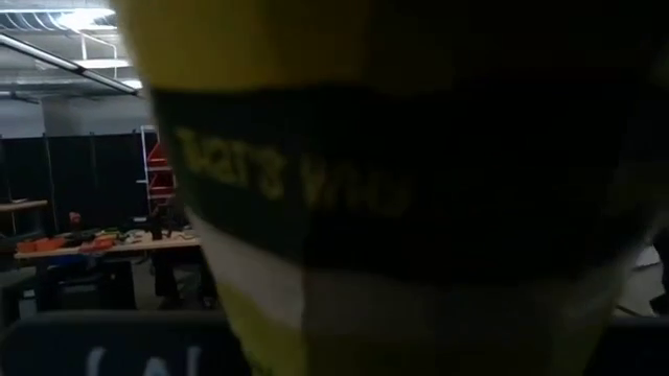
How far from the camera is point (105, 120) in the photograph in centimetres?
415.8

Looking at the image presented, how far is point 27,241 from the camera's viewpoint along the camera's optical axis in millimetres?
2542

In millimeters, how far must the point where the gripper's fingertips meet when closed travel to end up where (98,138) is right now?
4676

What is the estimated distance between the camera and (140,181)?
379.2 cm

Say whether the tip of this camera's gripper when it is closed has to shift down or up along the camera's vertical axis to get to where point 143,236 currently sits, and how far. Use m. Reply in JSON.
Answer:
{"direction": "down", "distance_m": 0.344}

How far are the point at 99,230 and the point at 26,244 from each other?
0.460m

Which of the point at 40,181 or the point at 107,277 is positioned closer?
the point at 107,277

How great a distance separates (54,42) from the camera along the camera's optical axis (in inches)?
156.83

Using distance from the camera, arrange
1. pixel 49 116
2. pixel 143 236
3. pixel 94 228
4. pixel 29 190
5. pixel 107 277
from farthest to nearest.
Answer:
pixel 49 116
pixel 29 190
pixel 94 228
pixel 143 236
pixel 107 277

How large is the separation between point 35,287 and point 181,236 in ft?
3.303

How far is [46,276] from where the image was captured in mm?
2443

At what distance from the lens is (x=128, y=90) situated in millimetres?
4273

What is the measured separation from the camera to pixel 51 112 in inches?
157.97

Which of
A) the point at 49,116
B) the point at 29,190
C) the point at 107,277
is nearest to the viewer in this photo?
the point at 107,277

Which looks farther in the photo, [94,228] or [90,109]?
[90,109]

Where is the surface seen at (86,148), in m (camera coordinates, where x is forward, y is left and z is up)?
(3.768, 2.819, 0.478)

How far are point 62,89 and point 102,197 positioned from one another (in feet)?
5.214

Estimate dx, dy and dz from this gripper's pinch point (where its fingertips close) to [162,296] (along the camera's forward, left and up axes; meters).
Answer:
(2.920, 1.581, -0.927)

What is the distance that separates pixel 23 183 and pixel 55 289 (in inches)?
74.77

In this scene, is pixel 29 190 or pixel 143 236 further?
pixel 29 190

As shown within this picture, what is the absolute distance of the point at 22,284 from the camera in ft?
7.763

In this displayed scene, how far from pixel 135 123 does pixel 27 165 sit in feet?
3.828

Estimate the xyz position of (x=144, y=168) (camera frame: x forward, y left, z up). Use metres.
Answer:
(3.866, 2.208, 0.260)

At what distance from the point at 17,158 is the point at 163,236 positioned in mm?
2306

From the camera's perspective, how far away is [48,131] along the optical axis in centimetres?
399.0

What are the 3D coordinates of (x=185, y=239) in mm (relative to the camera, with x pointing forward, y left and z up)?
(2596, 1165, -374)
